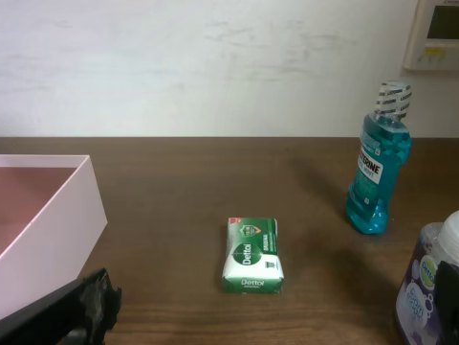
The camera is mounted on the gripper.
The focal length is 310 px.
Tell me how far into the scene the green soap packet sits, measured from the camera. Reply in plain English.
Answer:
Estimated at 289 mm.
Tell me how far into the scene the teal mouthwash bottle sits, measured from the camera. Reply in plain English.
Answer:
Estimated at 328 mm.
Hey, how wide's the green soap packet? Reply in plain English.
Answer:
That'd be about 50 mm.
